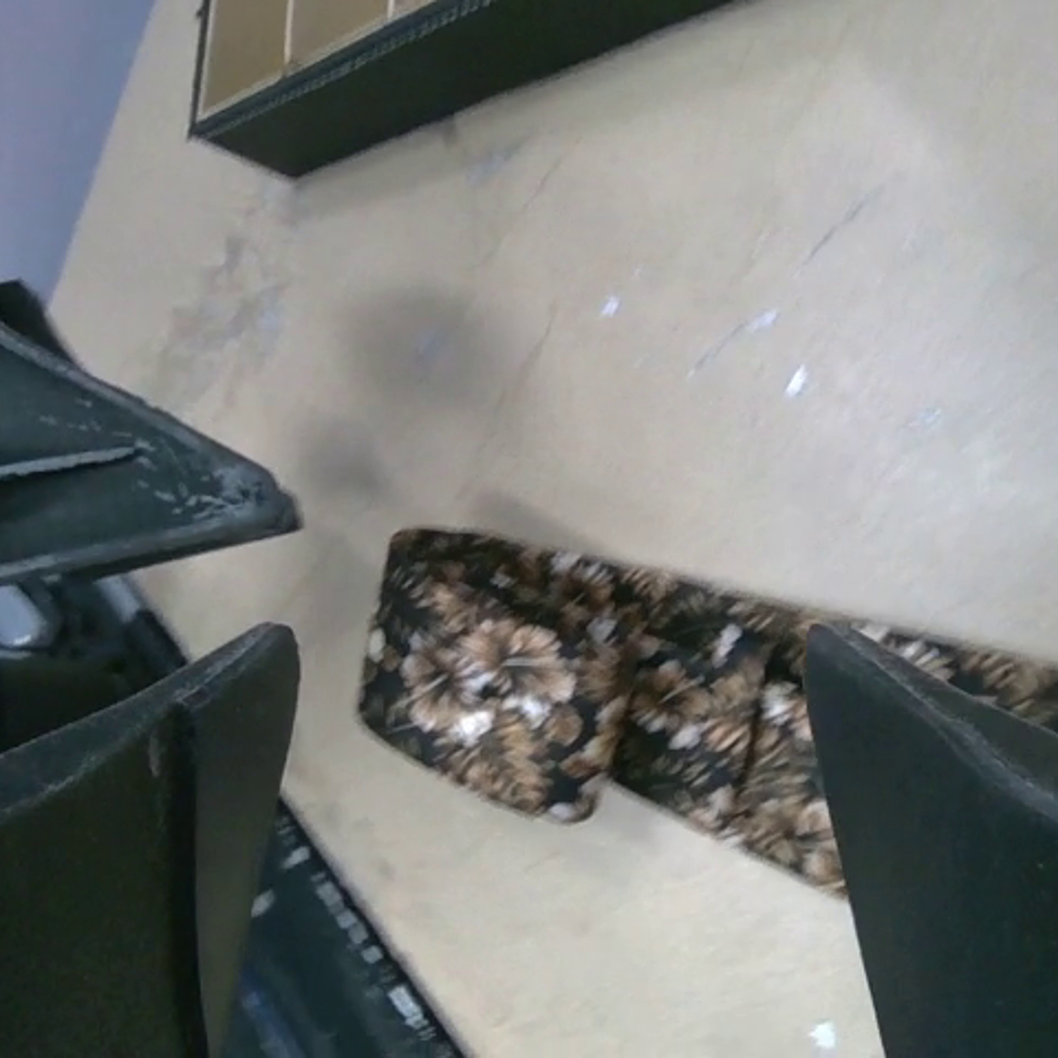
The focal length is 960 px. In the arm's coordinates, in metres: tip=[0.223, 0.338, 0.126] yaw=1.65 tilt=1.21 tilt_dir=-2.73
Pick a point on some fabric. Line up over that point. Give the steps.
Fabric: at (571, 673)
Spot straight below the gripper: (858, 671)
Error right in the image ≈ -0.058 m
Error up in the image ≈ 0.001 m
Image right, in the arm's axes = (cos(yaw), sin(yaw)) = (cos(1.65), sin(1.65)) = (-0.079, 0.997)
Image up, in the arm's axes = (-sin(yaw), cos(yaw)) = (-0.997, -0.079)
Move = error right × image right + error up × image up = -0.058 × (-0.079, 0.997) + 0.001 × (-0.997, -0.079) = (0.004, -0.058) m
Target = tip + move = (0.223, 0.338) + (0.004, -0.058) = (0.227, 0.280) m
Distance to move = √(0.004² + (-0.058)²) = 0.058 m
Lined up before the move (within 0.02 m)? 0.058 ≥ 0.02, so no
